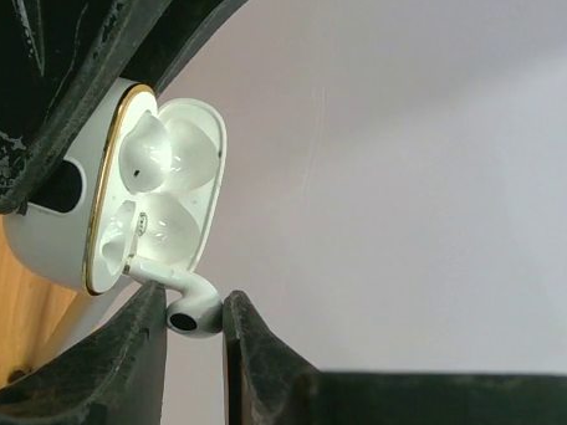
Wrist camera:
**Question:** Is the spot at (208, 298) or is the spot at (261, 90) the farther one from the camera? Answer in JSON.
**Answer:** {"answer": "spot at (261, 90)"}

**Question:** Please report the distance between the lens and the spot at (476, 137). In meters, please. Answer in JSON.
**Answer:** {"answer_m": 0.614}

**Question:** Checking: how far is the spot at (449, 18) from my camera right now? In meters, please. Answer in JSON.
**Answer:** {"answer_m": 0.638}

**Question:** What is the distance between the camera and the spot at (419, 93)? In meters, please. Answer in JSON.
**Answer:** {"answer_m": 0.634}

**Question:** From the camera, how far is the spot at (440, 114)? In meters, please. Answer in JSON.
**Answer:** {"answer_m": 0.626}

